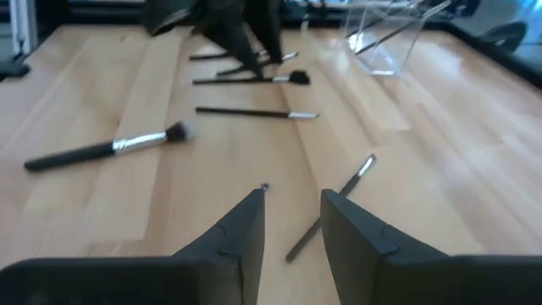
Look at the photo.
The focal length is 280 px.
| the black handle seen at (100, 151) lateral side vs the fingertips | left |
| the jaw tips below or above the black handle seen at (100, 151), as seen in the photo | below |
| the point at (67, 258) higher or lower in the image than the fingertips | lower |
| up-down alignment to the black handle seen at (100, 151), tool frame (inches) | 1.0 down |
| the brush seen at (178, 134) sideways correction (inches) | 3.8 to the left |
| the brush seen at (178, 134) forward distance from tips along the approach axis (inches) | 6.2 |
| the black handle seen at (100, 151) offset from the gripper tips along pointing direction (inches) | 5.2 |
